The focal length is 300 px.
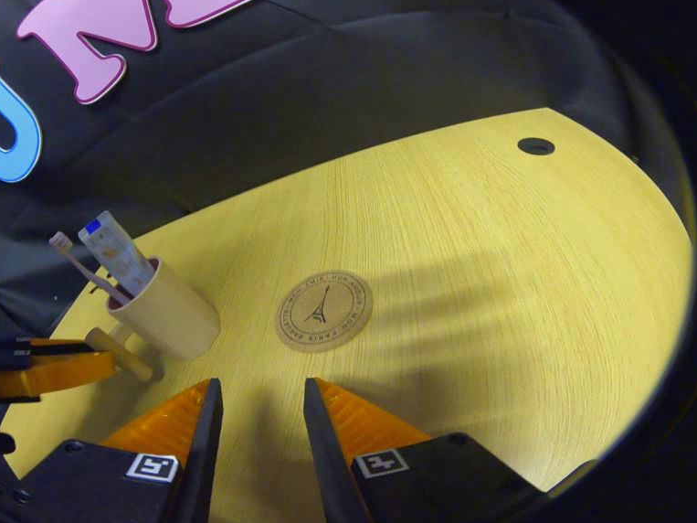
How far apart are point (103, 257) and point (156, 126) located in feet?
0.975

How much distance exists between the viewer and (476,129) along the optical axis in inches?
14.20

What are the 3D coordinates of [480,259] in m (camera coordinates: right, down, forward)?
(0.108, -0.001, 0.220)

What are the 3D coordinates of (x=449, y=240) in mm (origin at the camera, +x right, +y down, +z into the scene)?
(90, -19, 246)

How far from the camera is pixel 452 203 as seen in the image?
0.910 feet

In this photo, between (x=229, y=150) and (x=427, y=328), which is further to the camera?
(x=229, y=150)

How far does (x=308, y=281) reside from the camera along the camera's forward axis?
27.4 centimetres

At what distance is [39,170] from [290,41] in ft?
1.883

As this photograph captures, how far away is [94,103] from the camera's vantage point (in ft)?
0.870

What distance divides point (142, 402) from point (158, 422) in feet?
0.674

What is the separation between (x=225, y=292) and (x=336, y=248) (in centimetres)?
13.9

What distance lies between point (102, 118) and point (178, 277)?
368 millimetres

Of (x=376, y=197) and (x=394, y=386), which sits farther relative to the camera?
(x=376, y=197)

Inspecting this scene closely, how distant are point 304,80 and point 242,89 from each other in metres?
0.088

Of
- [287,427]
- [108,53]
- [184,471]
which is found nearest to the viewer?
[184,471]

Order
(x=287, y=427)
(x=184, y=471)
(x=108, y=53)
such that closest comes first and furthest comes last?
(x=184, y=471)
(x=287, y=427)
(x=108, y=53)

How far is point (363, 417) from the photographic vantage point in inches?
4.38

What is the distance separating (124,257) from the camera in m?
0.197

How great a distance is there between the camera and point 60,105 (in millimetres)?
237

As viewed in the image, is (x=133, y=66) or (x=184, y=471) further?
(x=133, y=66)

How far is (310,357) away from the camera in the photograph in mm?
211

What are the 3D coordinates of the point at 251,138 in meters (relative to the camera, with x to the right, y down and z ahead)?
(-0.137, -0.216, 0.396)

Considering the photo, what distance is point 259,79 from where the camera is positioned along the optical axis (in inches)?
12.35
